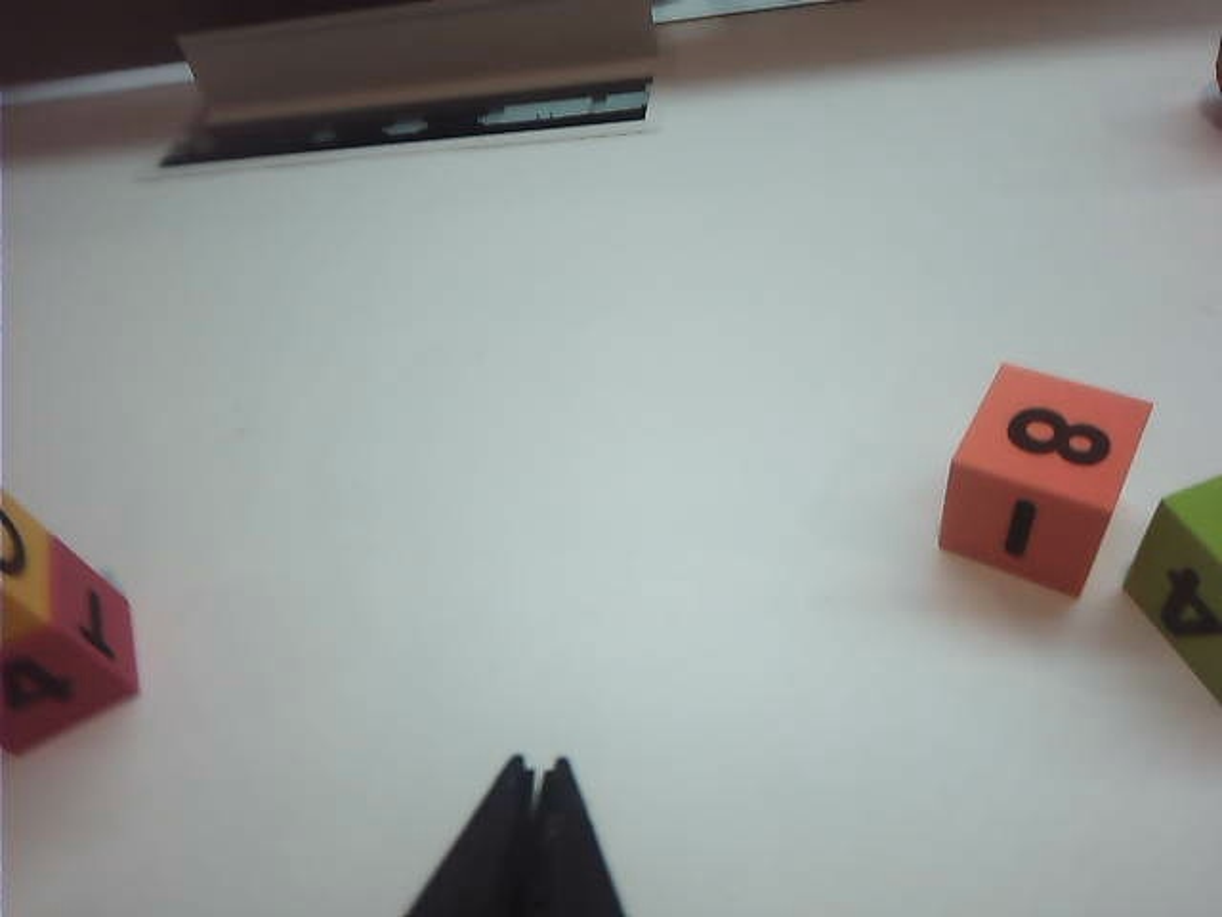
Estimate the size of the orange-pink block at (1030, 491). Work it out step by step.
Actual size ~ 7.0 cm
Opposite edges: (1002, 568), (1071, 382)
Size in the image = sqrt((1071 - 1002)**2 + (568 - 382)**2) = 198 px
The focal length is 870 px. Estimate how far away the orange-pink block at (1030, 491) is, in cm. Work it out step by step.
Distance = focal length * actual size / size in the image = 870 * 7.0 / 198 = 30.8 cm
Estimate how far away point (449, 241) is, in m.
0.522
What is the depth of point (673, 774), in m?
0.292
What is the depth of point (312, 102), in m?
0.680
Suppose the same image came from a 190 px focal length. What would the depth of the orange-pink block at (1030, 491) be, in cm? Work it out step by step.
Distance = focal length * actual size / size in the image = 190 * 7.0 / 198 = 6.7 cm
